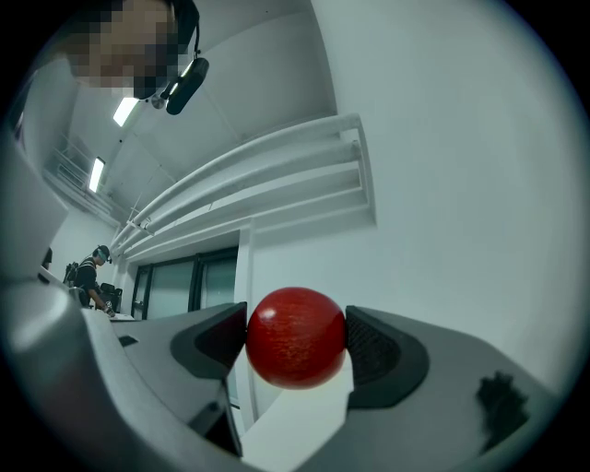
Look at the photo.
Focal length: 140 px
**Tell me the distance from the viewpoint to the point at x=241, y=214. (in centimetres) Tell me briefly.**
Roughly 131.7 cm from the viewpoint.

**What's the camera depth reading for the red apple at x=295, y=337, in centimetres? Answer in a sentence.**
I'd estimate 7.1 cm.

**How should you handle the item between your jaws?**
Hold it with a gentle, steady grip so it doesn't bruise or slip out.

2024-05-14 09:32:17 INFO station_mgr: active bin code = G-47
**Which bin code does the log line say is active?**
The active bin code is G-47.

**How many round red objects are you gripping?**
Just one.

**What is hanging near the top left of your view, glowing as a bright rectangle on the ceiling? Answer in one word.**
Light

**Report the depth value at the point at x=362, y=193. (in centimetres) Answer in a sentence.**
It's about 100.3 cm away.

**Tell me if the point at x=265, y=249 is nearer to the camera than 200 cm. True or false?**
True

